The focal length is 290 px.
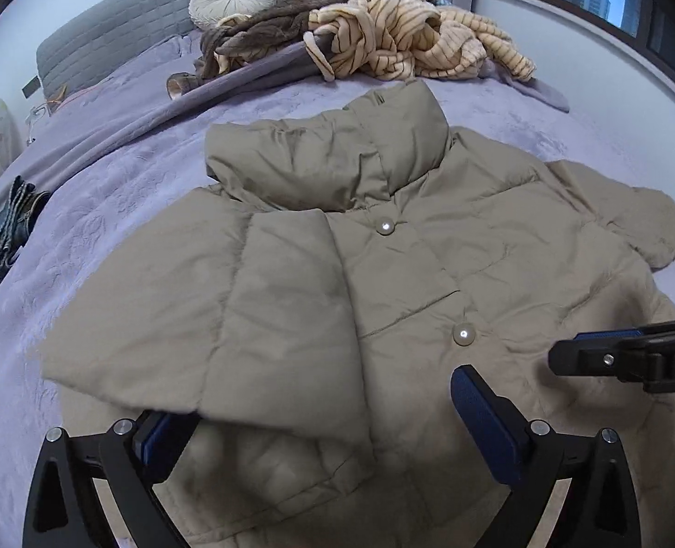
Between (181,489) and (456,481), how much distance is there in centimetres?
15.0

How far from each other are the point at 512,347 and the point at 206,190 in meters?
0.257

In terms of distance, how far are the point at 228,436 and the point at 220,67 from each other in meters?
0.538

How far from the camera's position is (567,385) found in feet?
0.443

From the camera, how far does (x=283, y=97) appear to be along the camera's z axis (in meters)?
0.402

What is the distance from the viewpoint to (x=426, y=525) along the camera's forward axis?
0.336 feet

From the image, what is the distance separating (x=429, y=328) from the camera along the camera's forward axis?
0.164m

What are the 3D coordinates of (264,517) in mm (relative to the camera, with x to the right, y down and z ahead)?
(-37, 125, 106)

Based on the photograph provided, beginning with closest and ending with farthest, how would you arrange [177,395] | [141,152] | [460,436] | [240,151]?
[177,395] → [460,436] → [240,151] → [141,152]

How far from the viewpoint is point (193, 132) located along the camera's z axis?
353 millimetres

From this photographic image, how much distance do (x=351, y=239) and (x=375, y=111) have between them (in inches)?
5.68

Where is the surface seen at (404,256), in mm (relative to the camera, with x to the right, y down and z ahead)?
(47, -12, 201)

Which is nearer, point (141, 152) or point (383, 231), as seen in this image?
point (383, 231)

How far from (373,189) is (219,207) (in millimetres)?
122

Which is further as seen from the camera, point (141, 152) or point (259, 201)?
point (141, 152)

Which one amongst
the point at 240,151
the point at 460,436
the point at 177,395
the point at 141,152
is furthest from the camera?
the point at 141,152

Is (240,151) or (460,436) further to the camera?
(240,151)

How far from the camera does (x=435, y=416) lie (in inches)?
5.41

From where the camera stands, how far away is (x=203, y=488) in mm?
108

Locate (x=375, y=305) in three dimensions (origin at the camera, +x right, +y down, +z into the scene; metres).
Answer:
(0.024, 0.020, 0.181)

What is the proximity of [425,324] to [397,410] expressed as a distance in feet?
0.181

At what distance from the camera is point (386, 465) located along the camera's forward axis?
12.6 cm

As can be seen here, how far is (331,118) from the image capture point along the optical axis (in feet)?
0.848
